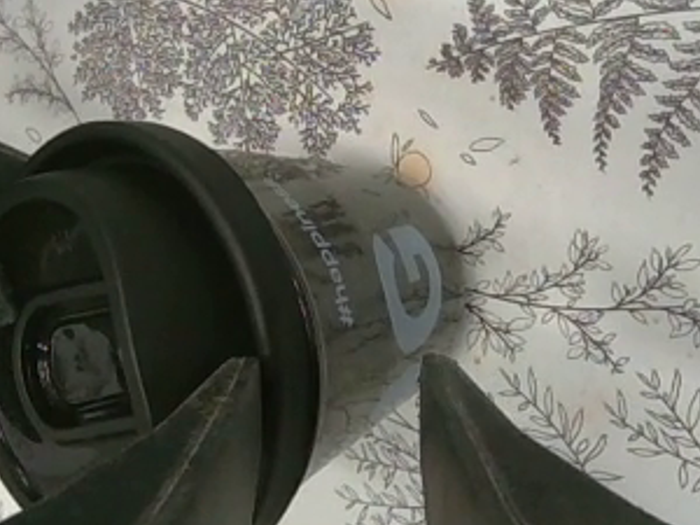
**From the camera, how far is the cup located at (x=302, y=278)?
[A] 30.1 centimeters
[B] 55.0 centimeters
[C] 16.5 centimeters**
[C]

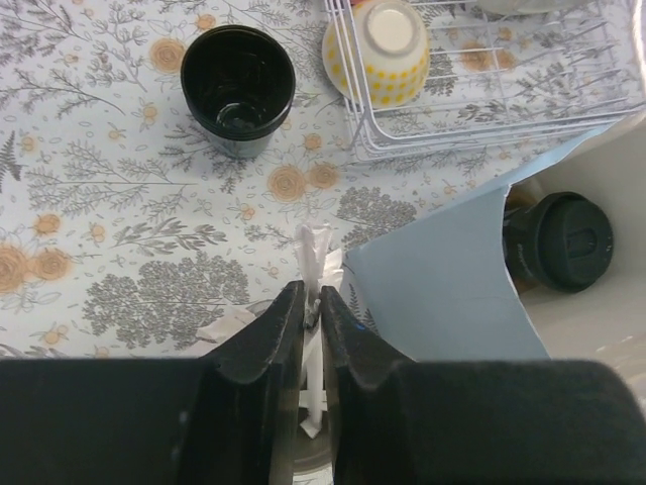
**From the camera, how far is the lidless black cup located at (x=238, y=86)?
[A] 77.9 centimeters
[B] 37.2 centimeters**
[B]

